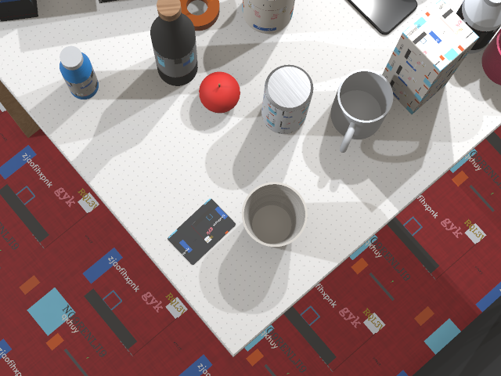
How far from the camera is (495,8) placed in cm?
132.3

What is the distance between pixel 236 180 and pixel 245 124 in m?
0.085

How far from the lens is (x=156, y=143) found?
1.406 m

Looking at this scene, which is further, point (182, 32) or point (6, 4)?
point (6, 4)

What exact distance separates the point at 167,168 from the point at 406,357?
1065mm

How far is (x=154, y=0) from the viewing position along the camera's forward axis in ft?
4.767

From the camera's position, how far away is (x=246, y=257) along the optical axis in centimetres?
137.5

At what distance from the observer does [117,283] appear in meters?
2.268

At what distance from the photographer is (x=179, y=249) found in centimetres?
137.4

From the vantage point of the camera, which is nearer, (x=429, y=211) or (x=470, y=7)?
(x=470, y=7)

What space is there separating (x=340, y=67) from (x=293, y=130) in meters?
0.124

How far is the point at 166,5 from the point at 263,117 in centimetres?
26.1

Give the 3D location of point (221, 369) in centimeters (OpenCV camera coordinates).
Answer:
(-6.6, 41.8, 223.2)

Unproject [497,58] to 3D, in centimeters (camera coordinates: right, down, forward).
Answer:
(35.1, -18.4, 137.8)

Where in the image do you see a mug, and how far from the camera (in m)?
(361, 103), 1.423 m

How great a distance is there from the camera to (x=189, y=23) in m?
1.280

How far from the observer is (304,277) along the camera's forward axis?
1.371m
